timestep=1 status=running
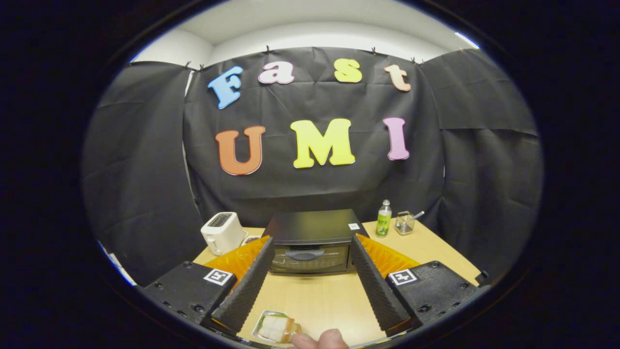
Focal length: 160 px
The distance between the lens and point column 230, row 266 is 0.077m.
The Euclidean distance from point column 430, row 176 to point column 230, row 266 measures 1.137m.
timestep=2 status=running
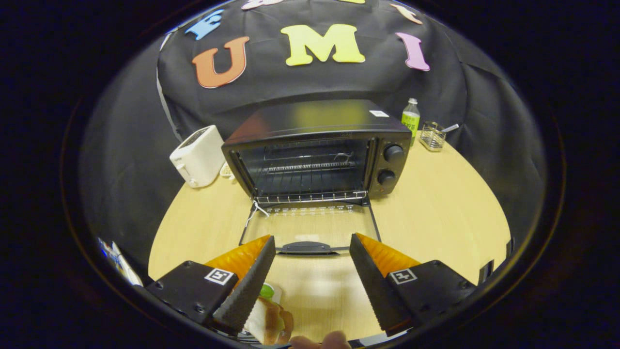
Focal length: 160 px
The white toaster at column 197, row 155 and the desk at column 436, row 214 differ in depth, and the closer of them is the desk.
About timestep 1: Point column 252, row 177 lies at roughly 0.834m from the camera.
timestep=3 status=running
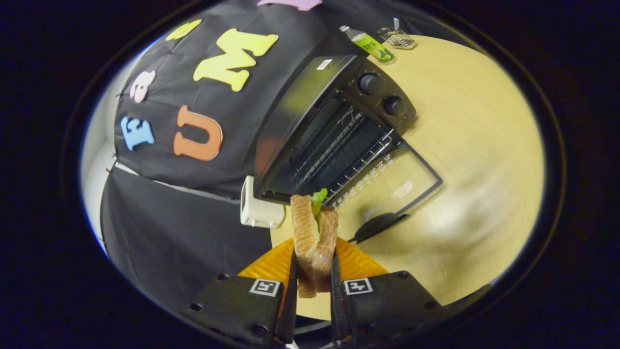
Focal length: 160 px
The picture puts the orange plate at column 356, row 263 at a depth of 0.089m.
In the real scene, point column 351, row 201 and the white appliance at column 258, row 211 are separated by 0.326m, point to point.
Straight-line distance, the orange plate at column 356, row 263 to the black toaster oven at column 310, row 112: 0.204m.
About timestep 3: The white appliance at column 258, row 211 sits 0.493m from the camera.
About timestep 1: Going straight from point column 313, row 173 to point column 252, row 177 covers 0.348m.
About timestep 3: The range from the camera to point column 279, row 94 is 0.561m.
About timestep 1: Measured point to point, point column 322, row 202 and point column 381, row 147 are 0.514m apart.
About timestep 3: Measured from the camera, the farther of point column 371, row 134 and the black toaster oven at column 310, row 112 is point column 371, row 134.
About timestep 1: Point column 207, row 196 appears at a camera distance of 0.815m.
